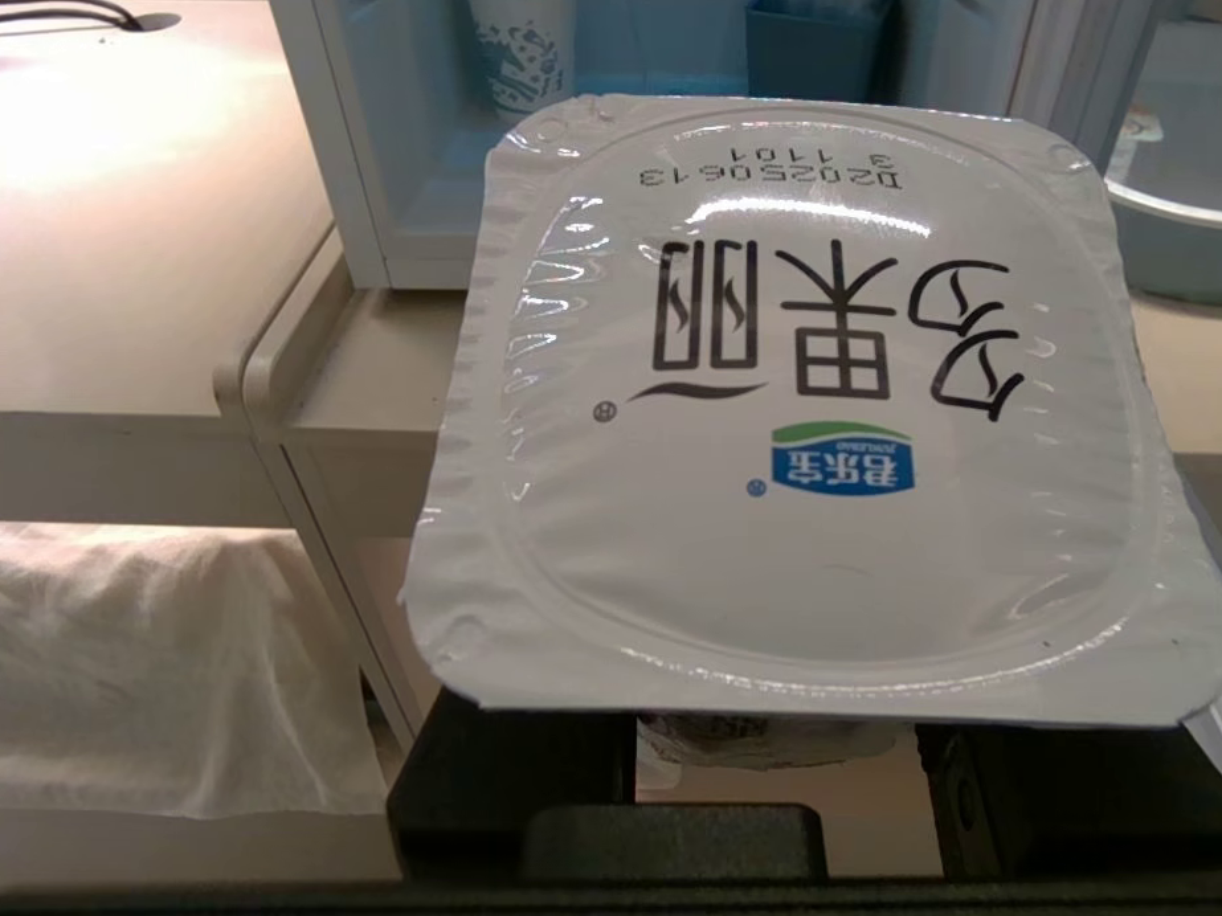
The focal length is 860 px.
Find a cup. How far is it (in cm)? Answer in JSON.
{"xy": [534, 27], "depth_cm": 52.6}
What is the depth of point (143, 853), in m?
0.880
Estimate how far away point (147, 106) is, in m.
0.732
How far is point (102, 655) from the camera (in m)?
0.779
